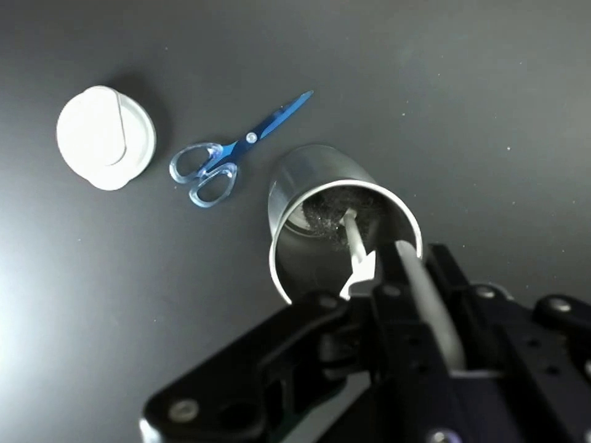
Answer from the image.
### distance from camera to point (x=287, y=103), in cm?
45 cm

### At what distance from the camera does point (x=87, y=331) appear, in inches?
20 in

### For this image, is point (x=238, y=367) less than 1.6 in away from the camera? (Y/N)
N

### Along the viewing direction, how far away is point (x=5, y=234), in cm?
48 cm

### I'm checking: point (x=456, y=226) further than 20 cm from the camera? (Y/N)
Y

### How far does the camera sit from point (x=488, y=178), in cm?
48 cm

